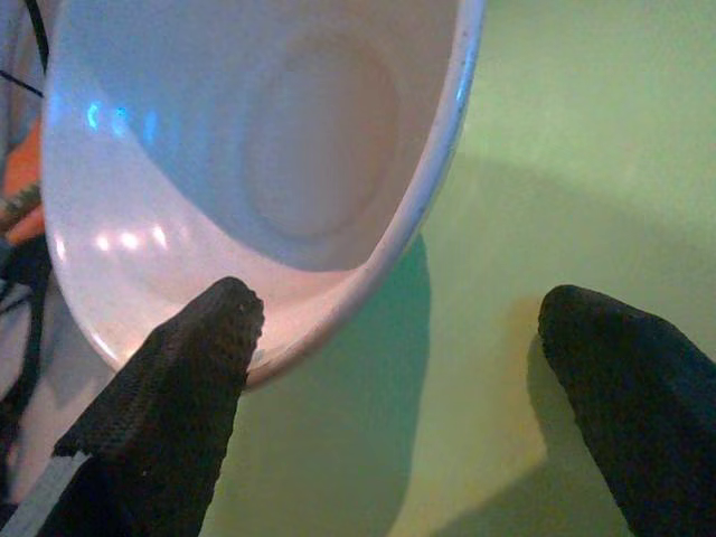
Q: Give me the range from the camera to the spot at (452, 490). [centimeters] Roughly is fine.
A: 11 centimeters
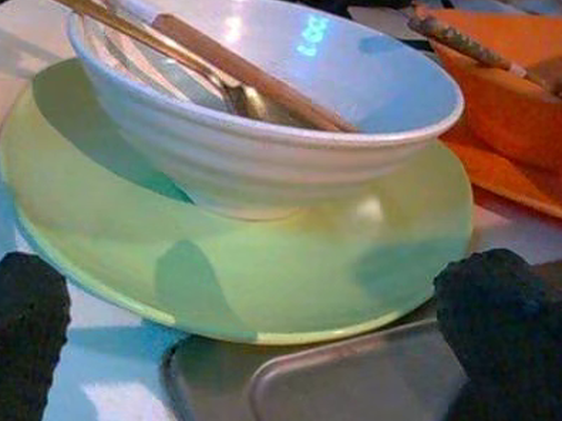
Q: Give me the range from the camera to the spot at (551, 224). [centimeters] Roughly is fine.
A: 31 centimeters
